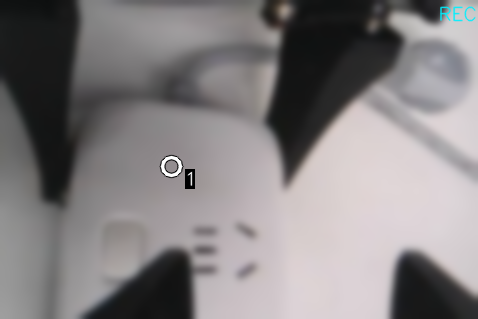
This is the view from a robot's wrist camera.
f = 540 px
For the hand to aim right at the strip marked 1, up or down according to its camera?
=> up
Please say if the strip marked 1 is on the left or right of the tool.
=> left
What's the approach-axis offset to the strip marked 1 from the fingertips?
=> 68 mm
